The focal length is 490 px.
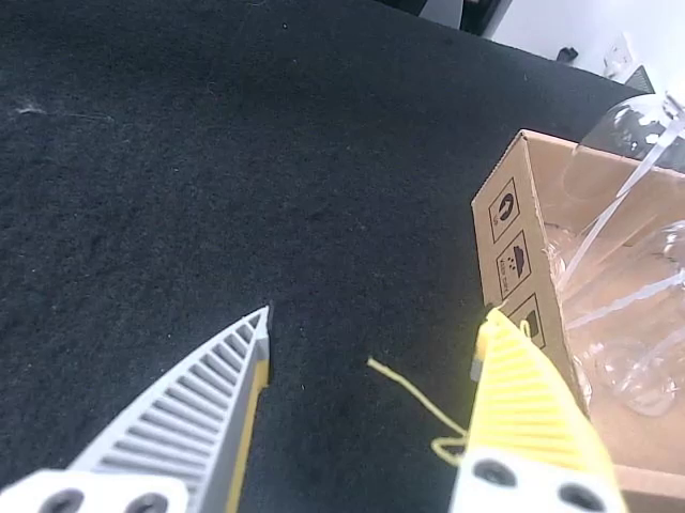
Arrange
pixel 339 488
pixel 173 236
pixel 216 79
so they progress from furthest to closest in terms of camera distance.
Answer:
pixel 216 79 → pixel 173 236 → pixel 339 488

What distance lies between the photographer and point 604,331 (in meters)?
0.23

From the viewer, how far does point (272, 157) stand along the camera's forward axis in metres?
0.26

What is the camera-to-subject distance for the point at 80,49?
279mm

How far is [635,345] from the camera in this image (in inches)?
9.08

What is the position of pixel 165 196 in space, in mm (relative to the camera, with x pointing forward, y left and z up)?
(229, 77, 26)

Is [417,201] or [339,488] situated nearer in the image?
[339,488]

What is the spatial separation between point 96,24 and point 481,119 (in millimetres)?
248

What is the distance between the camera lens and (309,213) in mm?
241

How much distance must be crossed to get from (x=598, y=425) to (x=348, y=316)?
0.11 m

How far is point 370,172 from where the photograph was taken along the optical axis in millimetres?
269

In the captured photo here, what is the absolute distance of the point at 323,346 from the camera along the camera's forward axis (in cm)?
19.9

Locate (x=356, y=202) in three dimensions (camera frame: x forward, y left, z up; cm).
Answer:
(25.3, -1.4, 2.5)

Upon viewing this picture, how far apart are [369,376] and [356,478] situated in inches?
1.51

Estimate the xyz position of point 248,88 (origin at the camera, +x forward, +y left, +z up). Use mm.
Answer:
(291, 48, 97)

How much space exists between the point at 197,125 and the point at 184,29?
9.3 centimetres

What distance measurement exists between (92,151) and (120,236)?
55 mm

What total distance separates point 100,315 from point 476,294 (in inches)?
6.49

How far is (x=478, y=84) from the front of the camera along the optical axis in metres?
0.35

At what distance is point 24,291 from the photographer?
18.7 cm

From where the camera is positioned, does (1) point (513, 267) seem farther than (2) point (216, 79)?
No

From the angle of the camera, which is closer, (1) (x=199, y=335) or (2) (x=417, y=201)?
(1) (x=199, y=335)

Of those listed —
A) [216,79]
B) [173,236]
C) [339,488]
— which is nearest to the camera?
[339,488]
